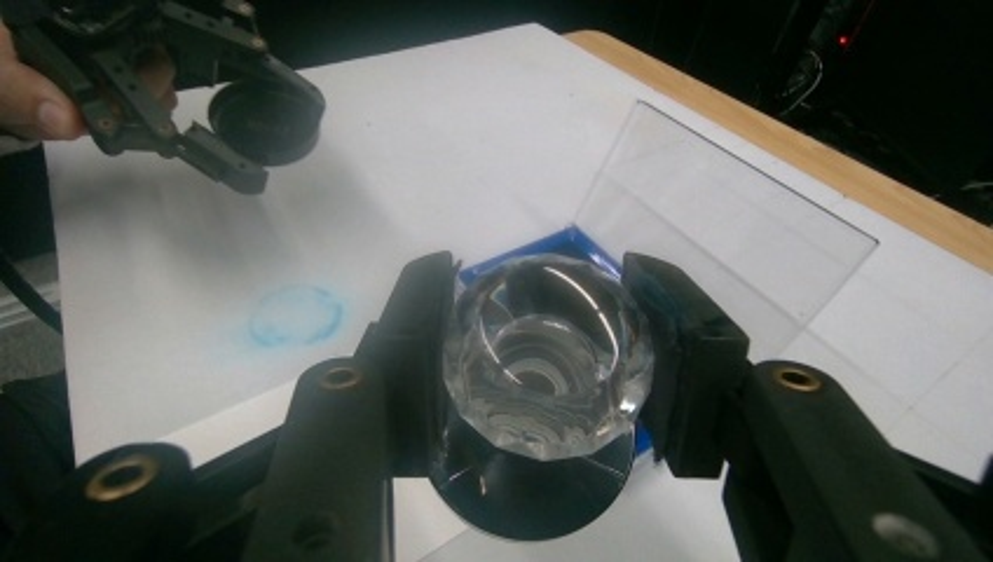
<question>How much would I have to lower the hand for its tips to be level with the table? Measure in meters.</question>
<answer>0.13 m</answer>
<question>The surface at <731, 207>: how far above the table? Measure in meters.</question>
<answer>0.07 m</answer>
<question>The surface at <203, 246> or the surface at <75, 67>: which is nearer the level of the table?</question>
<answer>The surface at <203, 246></answer>
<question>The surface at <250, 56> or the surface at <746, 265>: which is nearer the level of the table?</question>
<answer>The surface at <746, 265></answer>
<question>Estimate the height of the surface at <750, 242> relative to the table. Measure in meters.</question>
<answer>0.06 m</answer>
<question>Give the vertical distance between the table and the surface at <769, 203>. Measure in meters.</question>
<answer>0.08 m</answer>
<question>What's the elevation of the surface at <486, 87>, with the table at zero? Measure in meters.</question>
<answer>0.00 m</answer>
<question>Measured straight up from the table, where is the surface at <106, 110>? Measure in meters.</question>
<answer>0.10 m</answer>
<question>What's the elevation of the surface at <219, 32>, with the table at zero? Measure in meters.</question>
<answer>0.11 m</answer>
